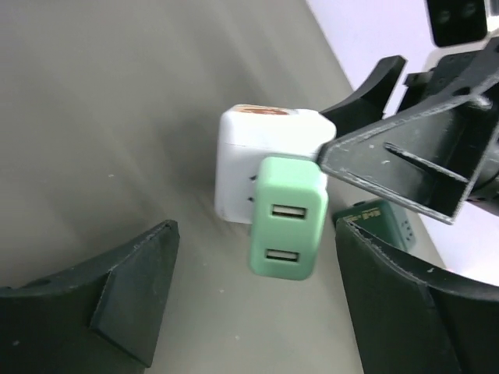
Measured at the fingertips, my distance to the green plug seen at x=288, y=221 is 3 centimeters.
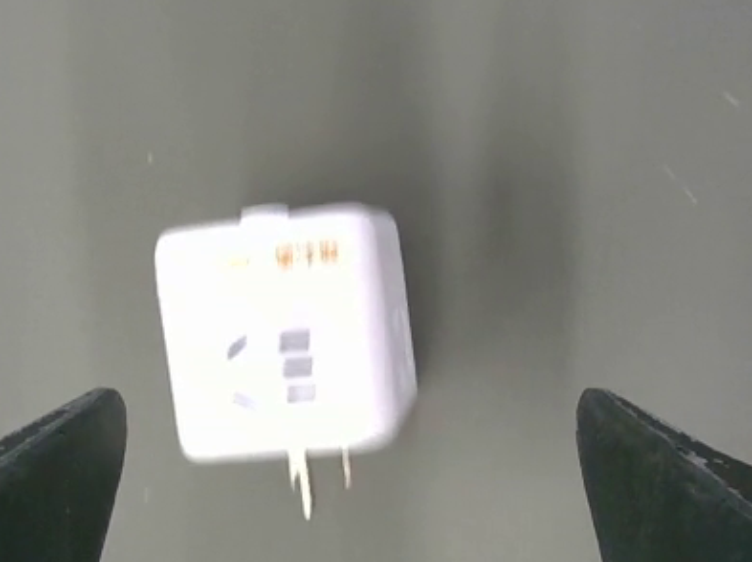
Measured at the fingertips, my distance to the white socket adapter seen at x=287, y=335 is 4 centimeters.
